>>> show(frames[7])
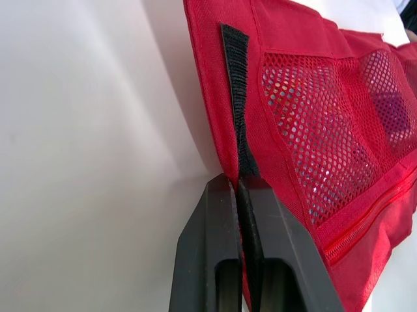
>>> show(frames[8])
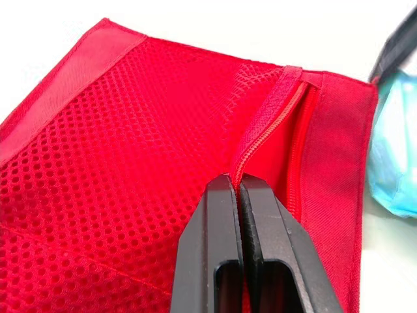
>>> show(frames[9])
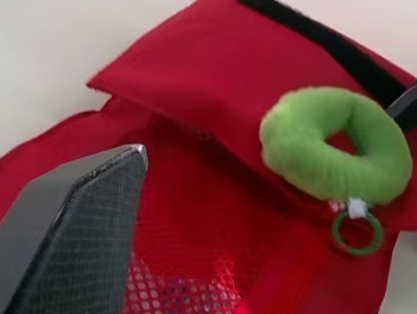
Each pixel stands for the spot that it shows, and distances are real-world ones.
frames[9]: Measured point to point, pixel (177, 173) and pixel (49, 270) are 0.200 meters apart.
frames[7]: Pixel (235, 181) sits 0.087 meters from the camera.
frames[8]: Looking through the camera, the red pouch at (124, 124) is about 0.134 meters away.
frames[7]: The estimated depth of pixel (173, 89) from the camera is 0.099 meters.
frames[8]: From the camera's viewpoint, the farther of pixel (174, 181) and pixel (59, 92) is pixel (59, 92).
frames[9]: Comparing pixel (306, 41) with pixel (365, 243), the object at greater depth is pixel (306, 41).
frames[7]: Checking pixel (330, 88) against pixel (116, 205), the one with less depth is pixel (116, 205).
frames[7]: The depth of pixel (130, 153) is 0.084 meters.
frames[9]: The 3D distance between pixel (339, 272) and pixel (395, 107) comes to 0.104 meters.
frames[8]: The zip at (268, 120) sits 0.108 meters from the camera.
